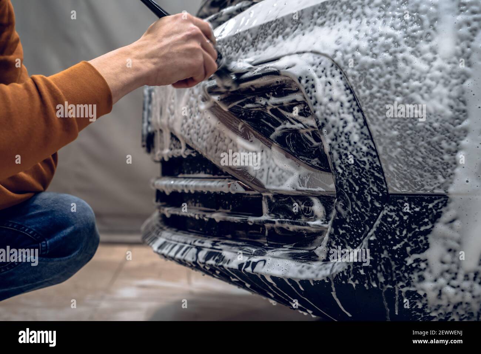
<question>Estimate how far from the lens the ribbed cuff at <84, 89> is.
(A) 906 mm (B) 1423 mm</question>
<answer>(A) 906 mm</answer>
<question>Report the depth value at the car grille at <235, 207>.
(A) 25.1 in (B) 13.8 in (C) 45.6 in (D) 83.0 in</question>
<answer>(C) 45.6 in</answer>
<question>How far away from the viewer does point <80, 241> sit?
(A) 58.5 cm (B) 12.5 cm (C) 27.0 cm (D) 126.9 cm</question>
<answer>(D) 126.9 cm</answer>
